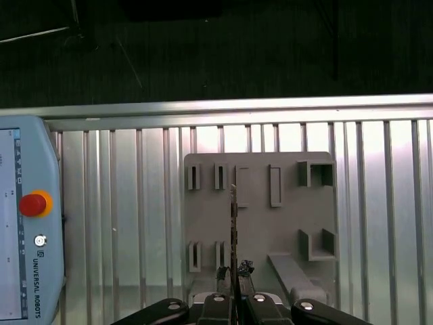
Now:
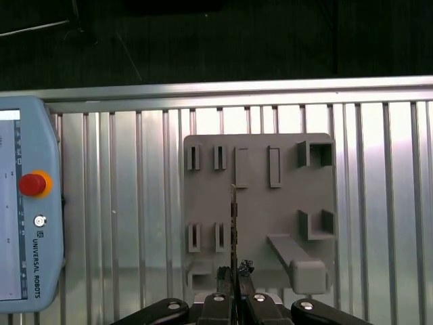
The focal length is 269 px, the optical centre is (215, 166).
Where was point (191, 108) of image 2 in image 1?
[191, 126]
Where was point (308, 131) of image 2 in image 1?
[308, 150]
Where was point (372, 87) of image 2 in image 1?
[373, 105]
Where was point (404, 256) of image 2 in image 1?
[405, 275]
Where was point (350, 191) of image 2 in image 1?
[351, 210]
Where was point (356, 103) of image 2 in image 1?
[357, 121]
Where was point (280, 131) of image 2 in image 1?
[281, 150]
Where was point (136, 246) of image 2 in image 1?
[136, 264]
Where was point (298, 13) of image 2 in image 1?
[298, 18]
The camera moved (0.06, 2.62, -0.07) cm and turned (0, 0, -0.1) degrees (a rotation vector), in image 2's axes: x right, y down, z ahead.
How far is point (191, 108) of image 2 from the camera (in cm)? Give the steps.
Same point in image 1: (191, 126)
Lens distortion: small
Corrected for the turn = (191, 126) rotated by (0, 0, 0.1) degrees = (191, 126)
Parallax in y = 126 - 108 = 18 px
Pixels from centre = 126 - 166 = -40 px
Depth = (focal length * move down - pixels from centre * move ahead) / parallax = (269 * 2.62 - (-40) * (-0.07)) / 18 = (704.78 - 2.8) / 18 = 701.98 / 18 = 39.0 cm
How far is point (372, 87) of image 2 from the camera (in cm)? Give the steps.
Same point in image 1: (373, 105)
Lens distortion: small
Corrected for the turn = (373, 105) rotated by (0, 0, 0.1) degrees = (373, 105)
Parallax in y = 105 - 87 = 18 px
Pixels from centre = 105 - 166 = -61 px
Depth = (focal length * move down - pixels from centre * move ahead) / parallax = (269 * 2.62 - (-61) * (-0.07)) / 18 = (704.78 - 4.27) / 18 = 700.51 / 18 = 38.9 cm
